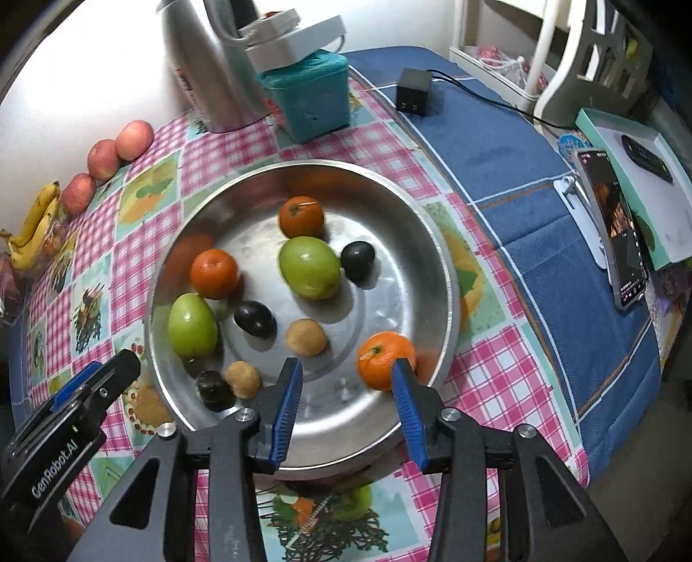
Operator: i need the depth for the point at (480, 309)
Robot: 18 cm
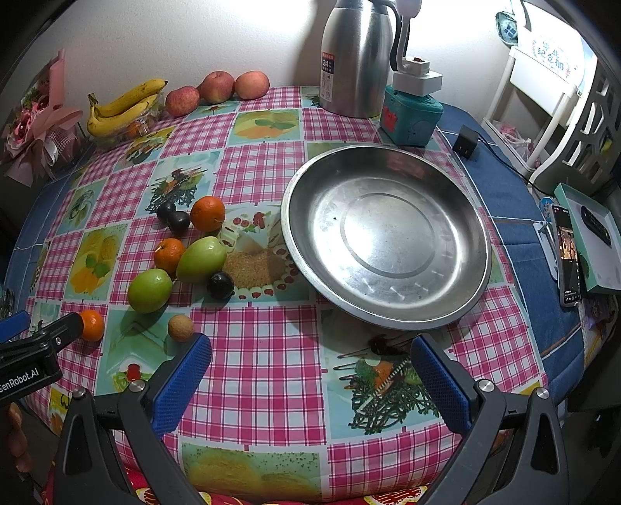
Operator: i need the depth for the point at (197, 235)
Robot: 25 cm
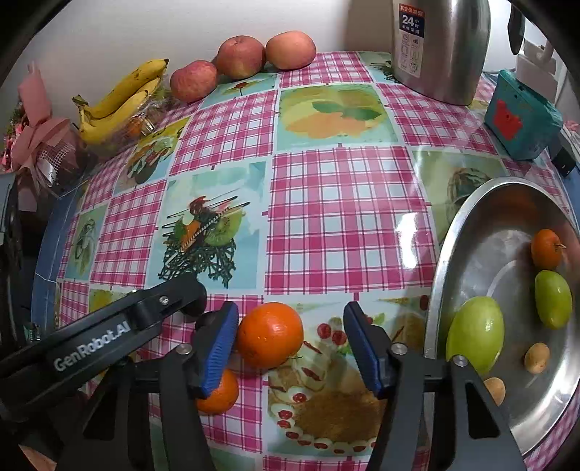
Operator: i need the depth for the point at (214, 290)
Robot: 16 cm
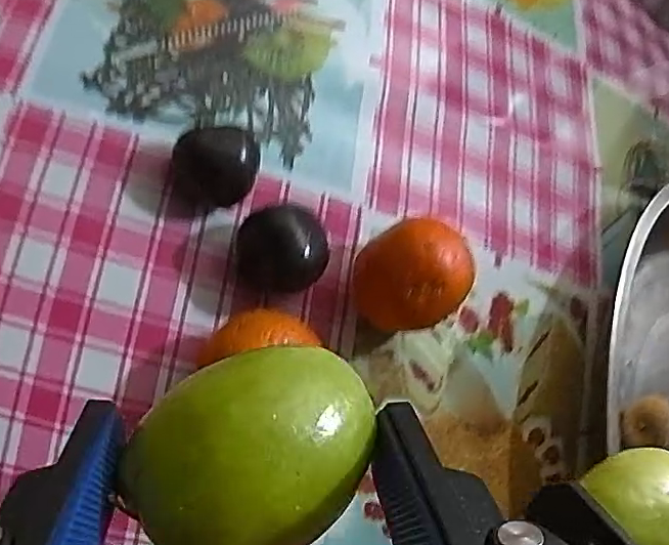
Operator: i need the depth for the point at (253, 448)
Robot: 10 cm
